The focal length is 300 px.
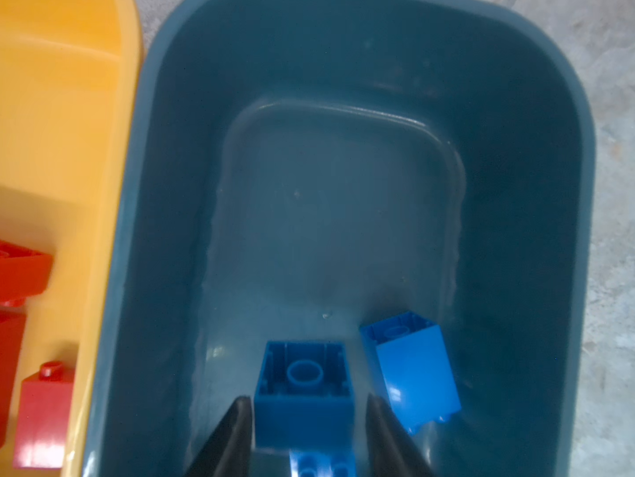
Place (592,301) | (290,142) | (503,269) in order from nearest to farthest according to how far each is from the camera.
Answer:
(503,269), (290,142), (592,301)

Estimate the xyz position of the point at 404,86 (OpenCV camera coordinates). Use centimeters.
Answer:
(4.2, -6.9, 14.8)

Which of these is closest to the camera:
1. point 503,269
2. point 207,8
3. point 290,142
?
point 207,8

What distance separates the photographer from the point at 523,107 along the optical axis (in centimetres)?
12.7

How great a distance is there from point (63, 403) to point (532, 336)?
0.208 meters

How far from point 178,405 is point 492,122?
0.652 feet

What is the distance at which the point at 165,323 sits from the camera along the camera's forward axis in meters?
0.125

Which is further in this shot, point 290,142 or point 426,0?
point 290,142

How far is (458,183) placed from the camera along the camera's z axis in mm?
168

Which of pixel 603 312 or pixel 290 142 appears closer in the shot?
pixel 290 142

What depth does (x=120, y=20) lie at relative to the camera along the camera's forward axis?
0.096m

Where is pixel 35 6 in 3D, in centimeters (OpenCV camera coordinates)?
(-12.8, -9.9, 13.3)

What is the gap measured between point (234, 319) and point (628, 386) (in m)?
0.239

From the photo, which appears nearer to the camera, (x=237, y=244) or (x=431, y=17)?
(x=431, y=17)

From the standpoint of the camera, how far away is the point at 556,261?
116mm

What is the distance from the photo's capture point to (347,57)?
134 millimetres

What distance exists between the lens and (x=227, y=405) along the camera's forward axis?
15.6 centimetres

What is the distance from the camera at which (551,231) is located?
119 mm

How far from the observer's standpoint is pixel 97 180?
6.03 inches

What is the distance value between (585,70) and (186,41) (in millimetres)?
227

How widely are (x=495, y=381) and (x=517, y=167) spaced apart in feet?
0.300

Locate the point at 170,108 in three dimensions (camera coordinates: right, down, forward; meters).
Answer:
(-0.054, -0.044, 0.108)

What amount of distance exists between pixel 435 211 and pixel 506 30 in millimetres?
81
